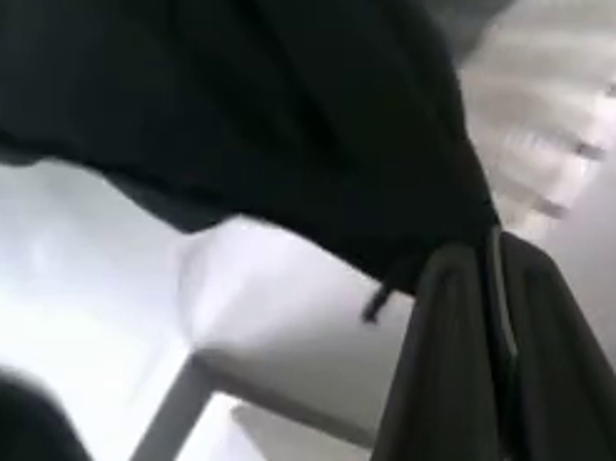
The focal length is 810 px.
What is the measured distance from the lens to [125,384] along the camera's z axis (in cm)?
79.7

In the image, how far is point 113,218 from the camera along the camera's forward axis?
75.9 cm

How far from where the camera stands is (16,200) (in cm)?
72.2

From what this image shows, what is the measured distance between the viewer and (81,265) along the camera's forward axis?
757 mm

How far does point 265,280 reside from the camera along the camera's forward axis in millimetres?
828

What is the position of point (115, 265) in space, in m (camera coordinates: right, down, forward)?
(-0.174, 0.033, 0.769)

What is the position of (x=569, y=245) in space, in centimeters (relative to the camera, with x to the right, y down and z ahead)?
(32.3, 1.7, 96.8)

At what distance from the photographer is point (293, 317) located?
849mm

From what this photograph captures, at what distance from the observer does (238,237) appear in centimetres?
81.3

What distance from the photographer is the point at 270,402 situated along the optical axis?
2.813 feet

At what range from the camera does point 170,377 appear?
0.814 m

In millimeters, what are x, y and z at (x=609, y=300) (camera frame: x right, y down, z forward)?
(398, 91, 1025)
